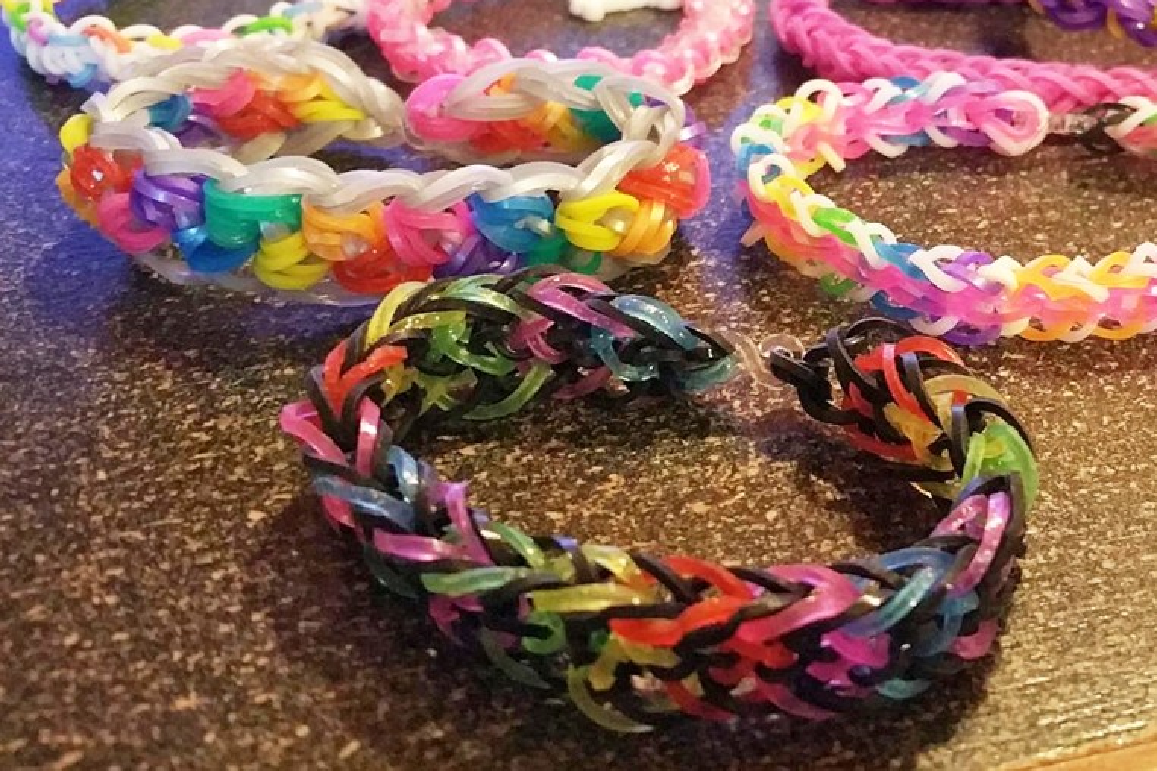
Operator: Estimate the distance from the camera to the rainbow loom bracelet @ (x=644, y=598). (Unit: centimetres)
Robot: 18.8 cm
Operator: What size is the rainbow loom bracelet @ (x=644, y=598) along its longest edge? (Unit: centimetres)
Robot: 6.6 cm
